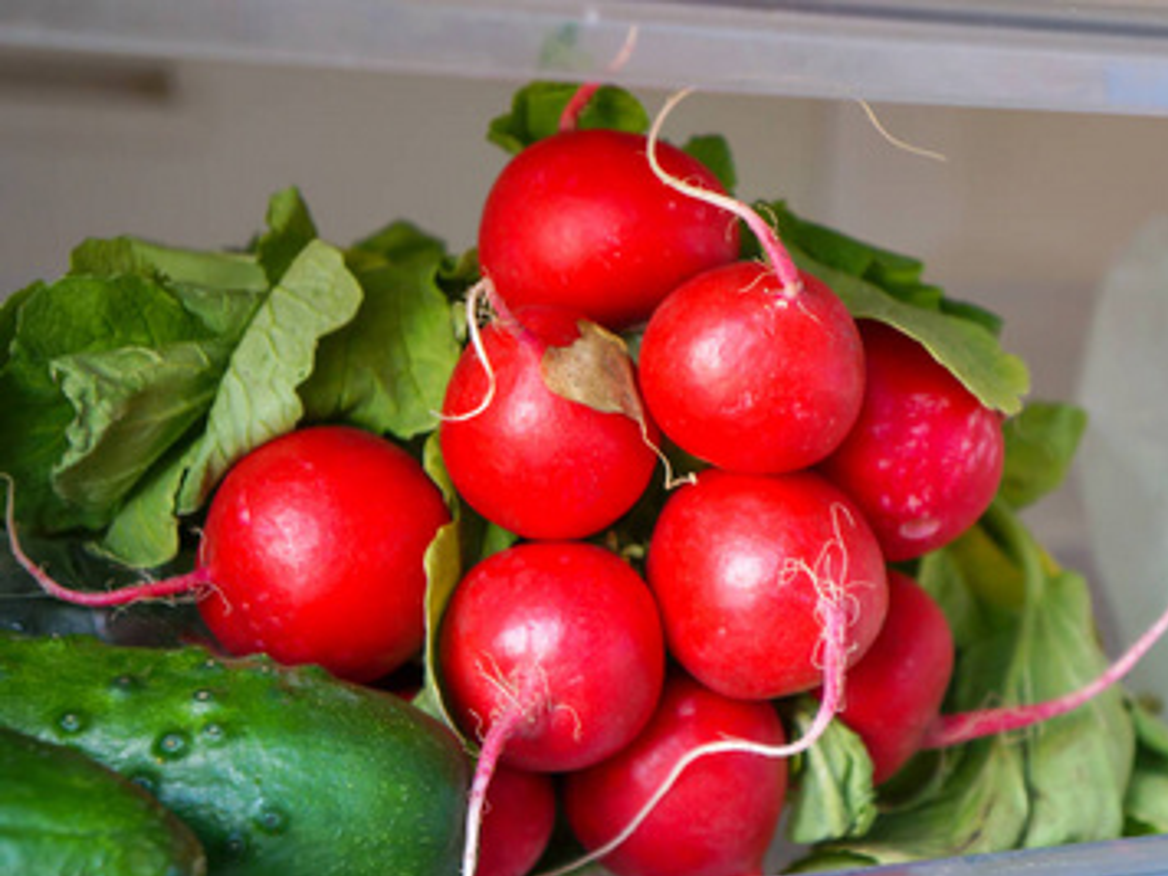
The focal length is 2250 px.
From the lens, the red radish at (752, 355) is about 12.5 inches away.
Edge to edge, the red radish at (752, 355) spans 1.2 inches.
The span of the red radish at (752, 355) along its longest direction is 2.2 inches.
